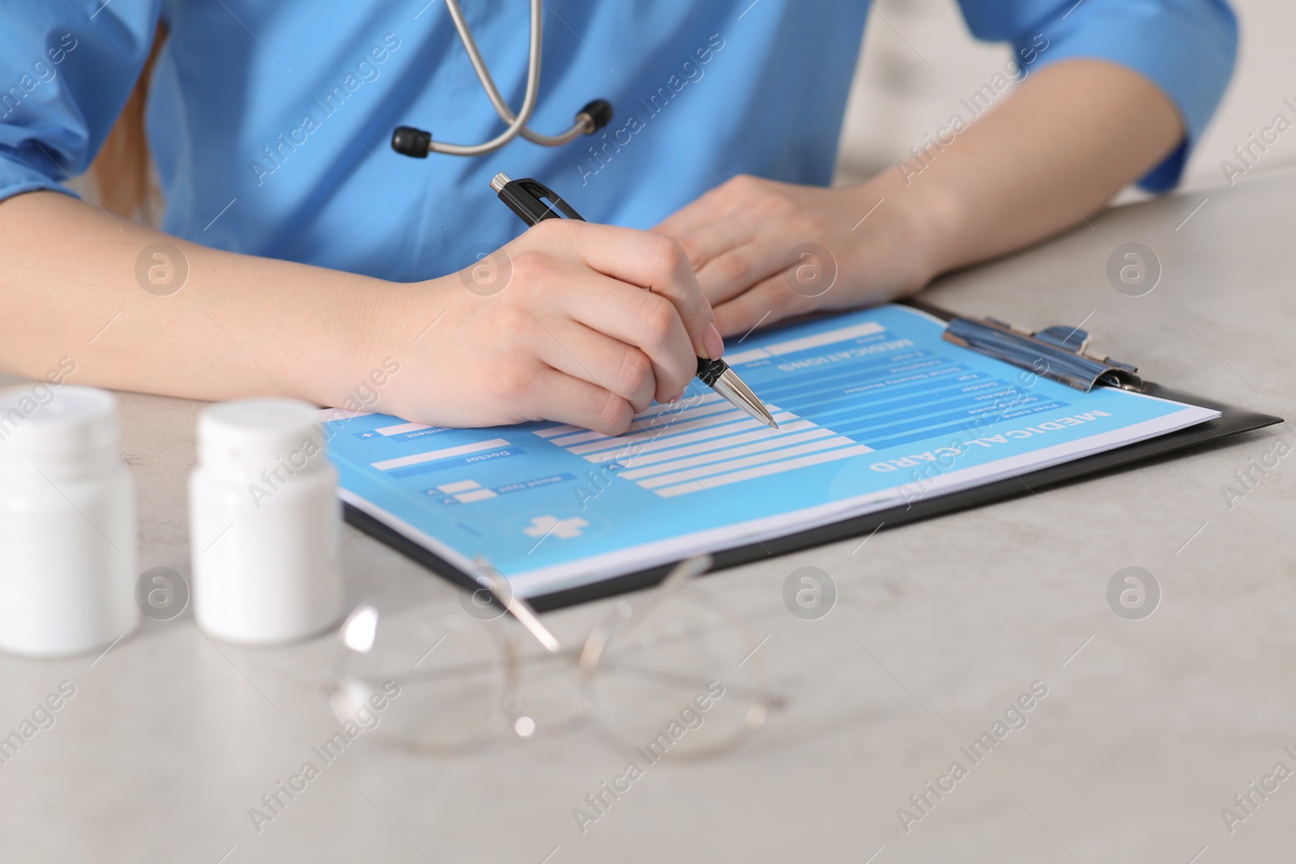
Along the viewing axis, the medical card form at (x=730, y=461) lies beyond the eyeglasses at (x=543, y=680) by 11.0 centimeters.
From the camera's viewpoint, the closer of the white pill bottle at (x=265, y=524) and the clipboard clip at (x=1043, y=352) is the white pill bottle.
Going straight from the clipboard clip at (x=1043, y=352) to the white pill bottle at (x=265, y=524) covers 32.0 centimeters.
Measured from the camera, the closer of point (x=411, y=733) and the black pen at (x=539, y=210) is point (x=411, y=733).
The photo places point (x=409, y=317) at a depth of 62.1 centimeters.
